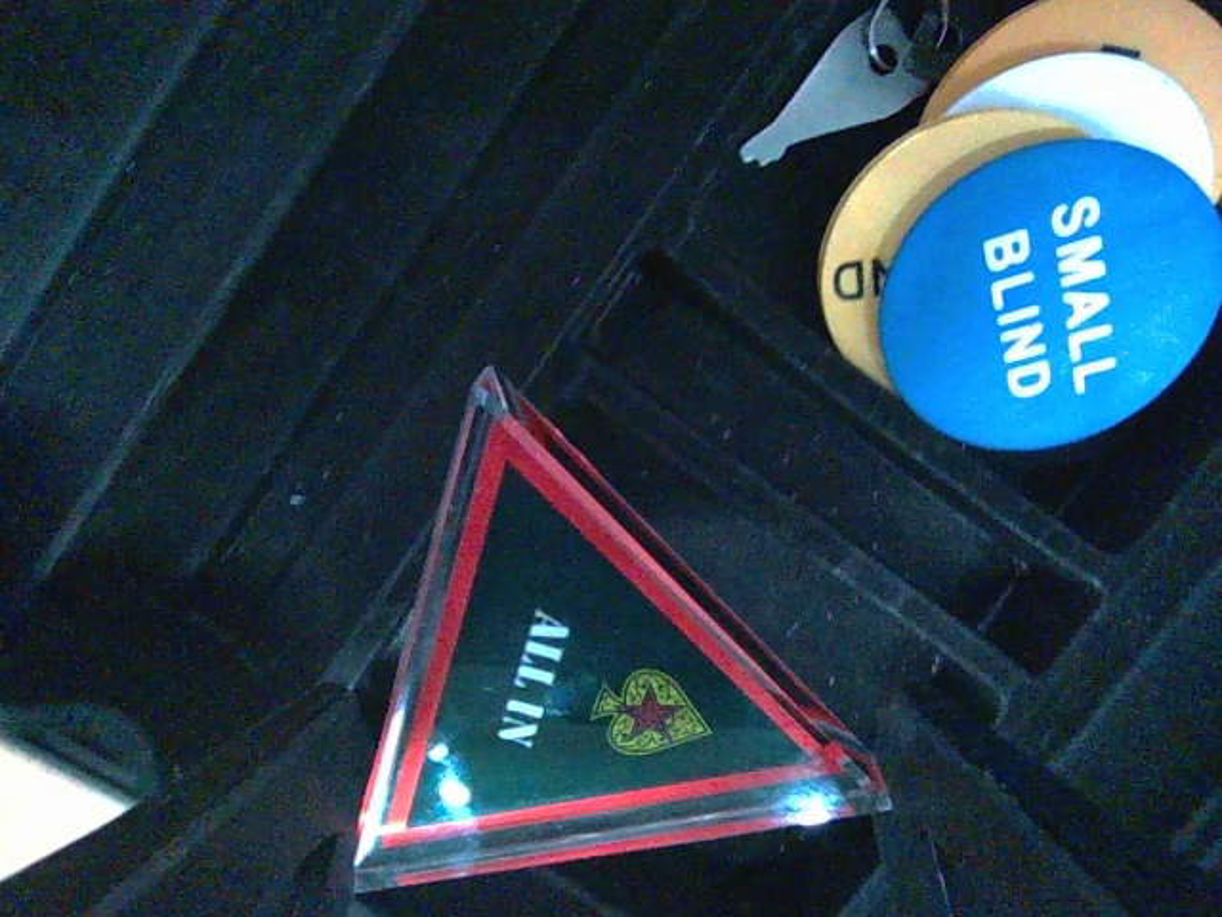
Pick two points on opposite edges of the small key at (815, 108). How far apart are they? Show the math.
Actual size ≈ 3.5 cm
Edge pixels: (743, 161), (909, 42)
Apparent size = √((909 - 743)² + (161 - 42)²) = 204 px
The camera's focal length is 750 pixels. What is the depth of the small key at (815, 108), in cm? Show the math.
Depth = focal length · actual size / apparent size = 750 · 3.5 / 204 = 12.9 cm
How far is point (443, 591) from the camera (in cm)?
8.9
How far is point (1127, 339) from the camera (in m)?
0.12
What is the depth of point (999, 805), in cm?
6.3
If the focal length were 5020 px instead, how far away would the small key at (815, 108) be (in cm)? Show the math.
Depth = focal length · actual size / apparent size = 5020 · 3.5 / 204 = 86.1 cm
